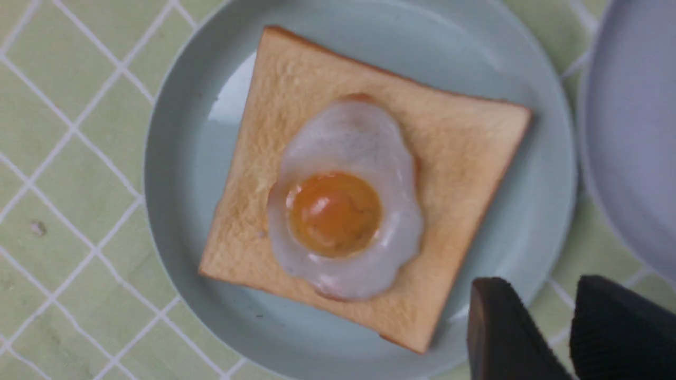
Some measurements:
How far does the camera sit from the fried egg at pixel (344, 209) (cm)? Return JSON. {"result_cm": 18.9}
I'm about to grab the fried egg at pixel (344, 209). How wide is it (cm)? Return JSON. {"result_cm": 6.1}
